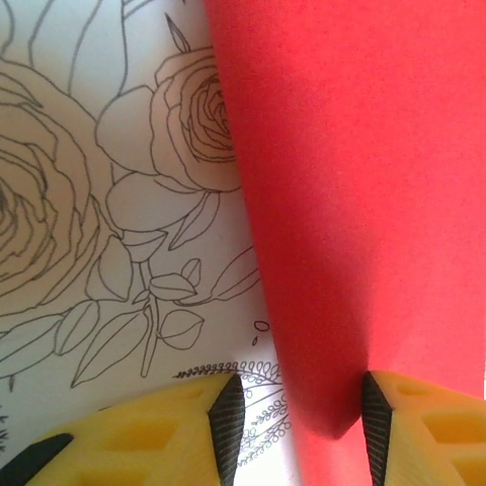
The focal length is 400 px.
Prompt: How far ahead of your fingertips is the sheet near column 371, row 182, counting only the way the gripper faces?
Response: ~1.3 cm

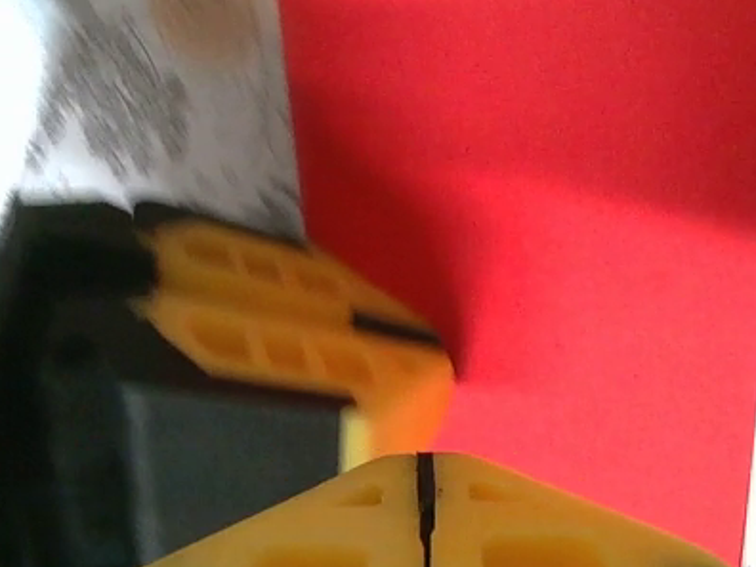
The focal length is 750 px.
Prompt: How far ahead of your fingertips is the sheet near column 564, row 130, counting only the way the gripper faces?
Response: ~5.5 cm

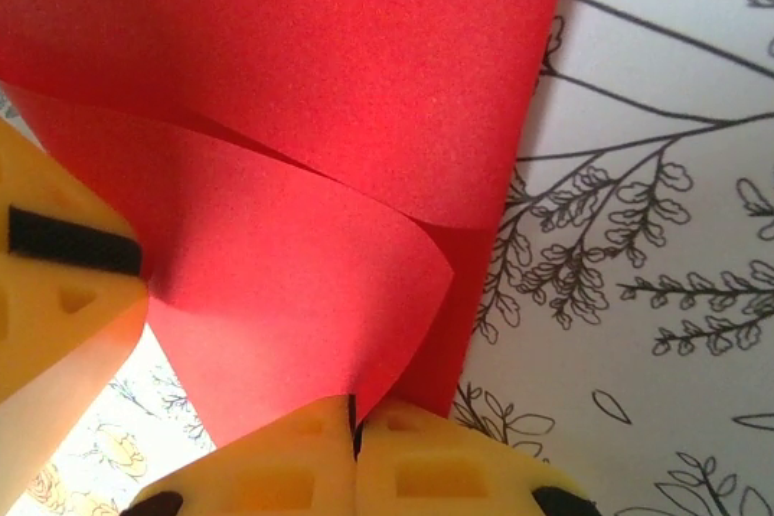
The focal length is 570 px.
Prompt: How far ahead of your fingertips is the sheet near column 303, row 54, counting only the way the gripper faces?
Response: ~0.8 cm

